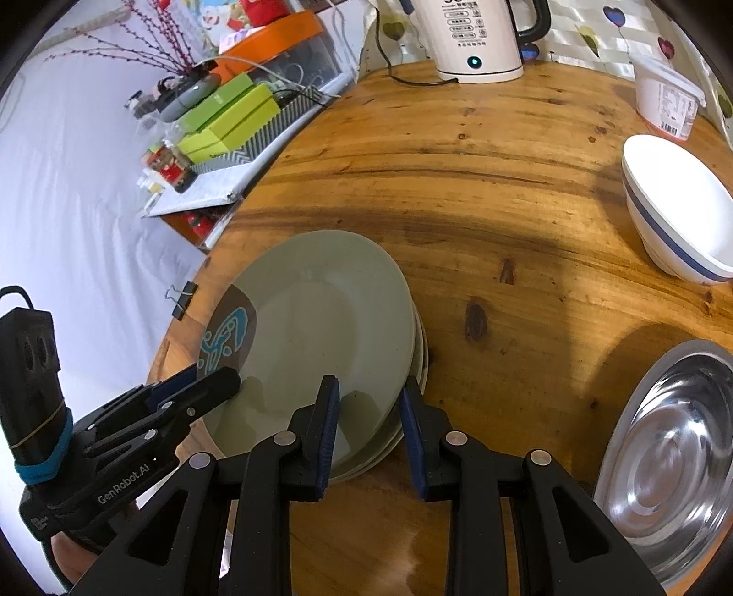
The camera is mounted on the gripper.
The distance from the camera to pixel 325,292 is 16.4 centimeters.
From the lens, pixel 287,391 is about 14.7 centimeters away.
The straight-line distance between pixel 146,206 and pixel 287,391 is 95.5 centimeters.
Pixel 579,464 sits 9.7 centimeters from the camera.
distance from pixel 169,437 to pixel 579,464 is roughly 20.2 centimeters
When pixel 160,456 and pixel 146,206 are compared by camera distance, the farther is pixel 146,206.
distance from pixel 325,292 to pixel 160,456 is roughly 12.6 centimeters
